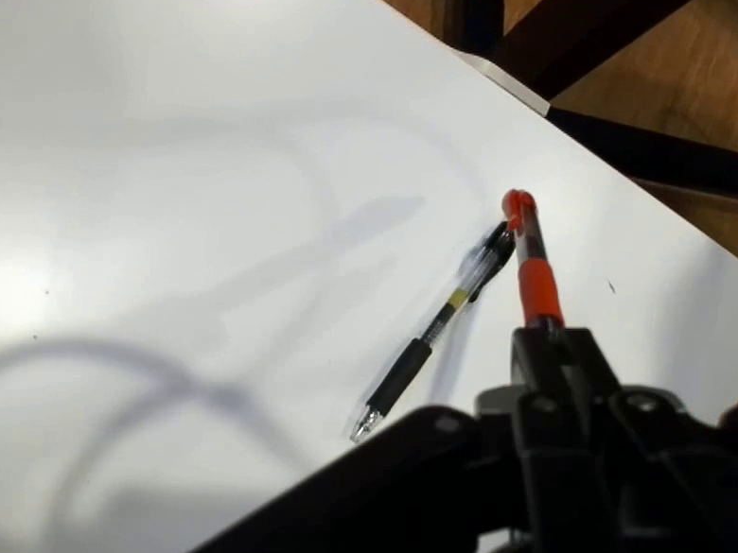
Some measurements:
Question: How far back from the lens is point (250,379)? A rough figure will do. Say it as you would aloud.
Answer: thirty centimetres

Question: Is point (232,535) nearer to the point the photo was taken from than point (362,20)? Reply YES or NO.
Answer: YES

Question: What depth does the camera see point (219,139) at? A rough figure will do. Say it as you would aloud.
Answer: thirty-two centimetres

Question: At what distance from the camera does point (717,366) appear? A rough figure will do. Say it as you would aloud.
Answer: thirty-nine centimetres

